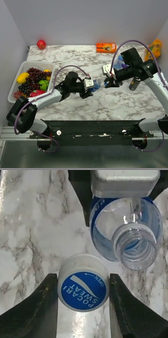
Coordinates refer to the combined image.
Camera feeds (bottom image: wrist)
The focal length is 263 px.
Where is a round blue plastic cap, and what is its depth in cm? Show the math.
Position in the image: (84, 292)
Opposite edges: (83, 254), (83, 311)
Size in pixels = 311 - 254 = 57 px
Physical size ≈ 3.2 cm
Distance = focal length · physical size / size in pixels = 263 · 3.2 / 57 = 14.8 cm
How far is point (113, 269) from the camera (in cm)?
44.2
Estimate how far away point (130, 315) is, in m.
0.086
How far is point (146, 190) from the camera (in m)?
0.171
